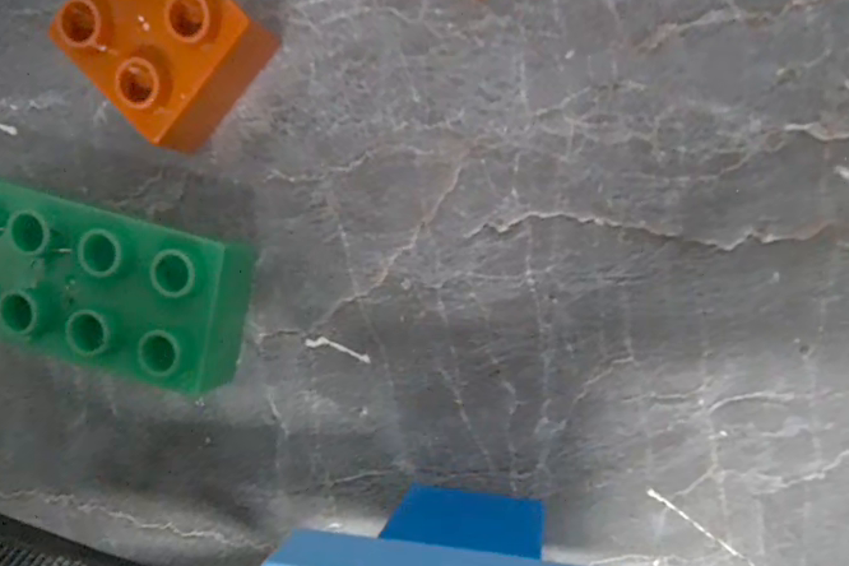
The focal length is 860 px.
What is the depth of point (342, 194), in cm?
19.3
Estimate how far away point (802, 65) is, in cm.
17.8
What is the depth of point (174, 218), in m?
0.199
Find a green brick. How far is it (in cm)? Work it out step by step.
Position in the image: (125, 295)
Edge pixels: (67, 361), (107, 210)
Size in pixels = sqrt((107 - 67)^2 + (361 - 210)^2) = 156 px
True size ≈ 3.1 cm
Depth = focal length * true size / size in pixels = 860 * 3.1 / 156 = 17.1 cm
